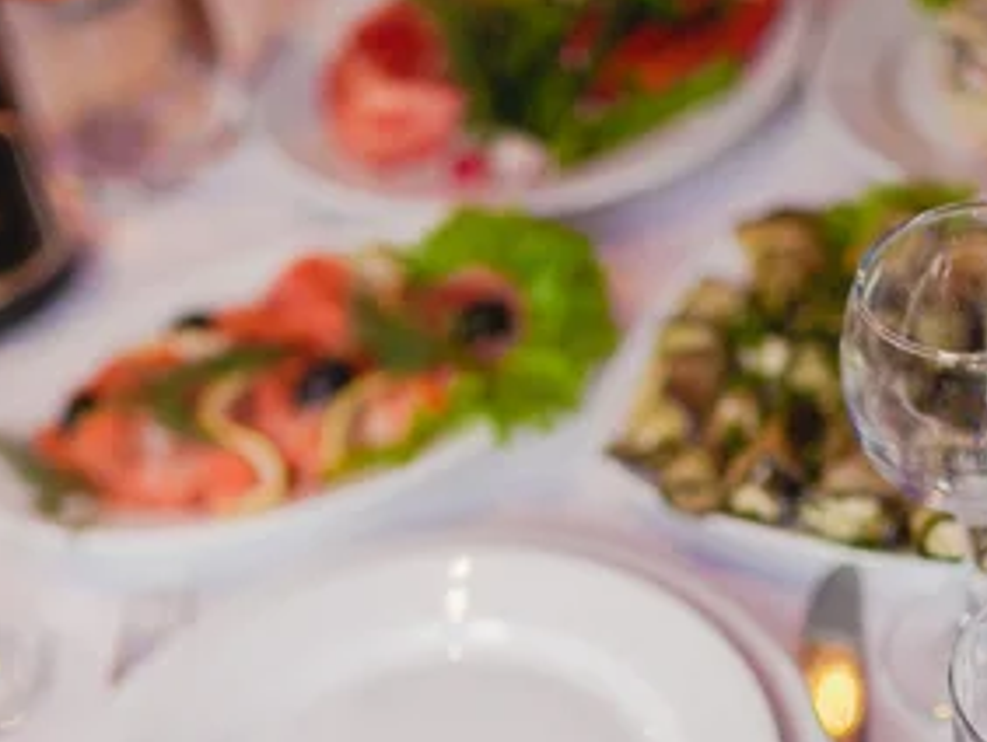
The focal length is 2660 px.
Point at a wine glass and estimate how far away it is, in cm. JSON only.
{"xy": [981, 383], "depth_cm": 78.9}
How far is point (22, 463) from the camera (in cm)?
104.8
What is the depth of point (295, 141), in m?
1.217
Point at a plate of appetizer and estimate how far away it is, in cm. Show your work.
Location: (295, 383)
Opposite edges: (8, 467), (603, 292)
Apparent size = √((603 - 8)² + (467 - 292)²) = 620 px
True size ≈ 24.5 cm
Distance = focal length × true size / apparent size = 2660 × 24.5 / 620 = 105.1 cm
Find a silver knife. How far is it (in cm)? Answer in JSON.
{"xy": [845, 729], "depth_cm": 85.9}
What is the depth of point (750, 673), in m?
0.870
